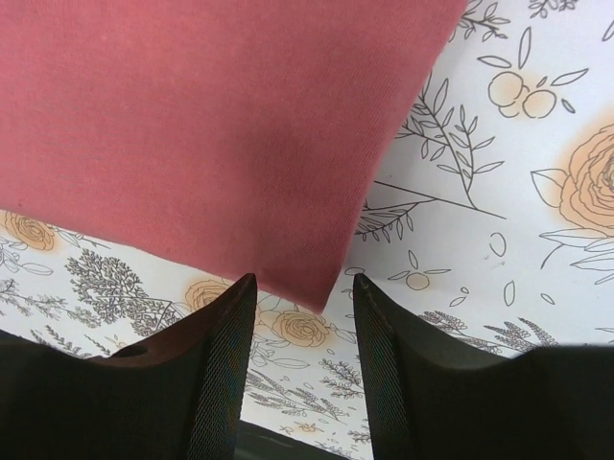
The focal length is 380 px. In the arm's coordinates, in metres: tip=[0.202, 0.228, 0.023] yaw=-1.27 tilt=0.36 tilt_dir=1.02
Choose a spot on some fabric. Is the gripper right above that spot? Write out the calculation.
Fabric: pixel (212, 136)
Where the gripper would land: (303, 282)
Gap right in the picture ≈ -0.029 m
Gap up in the picture ≈ 0.057 m
Picture right, in the arm's axes = (cos(yaw), sin(yaw)) = (cos(-1.27), sin(-1.27)) = (0.296, -0.955)
Picture up, in the arm's axes = (-sin(yaw), cos(yaw)) = (0.955, 0.296)
Move = gap right × picture right + gap up × picture up = -0.029 × (0.296, -0.955) + 0.057 × (0.955, 0.296) = (0.046, 0.045) m
Goal = tip + move = (0.202, 0.228) + (0.046, 0.045) = (0.248, 0.273) m
Distance to move = √(0.046² + 0.045²) = 0.064 m
Lined up (within 0.02 m)? 0.064 ≥ 0.02, so no
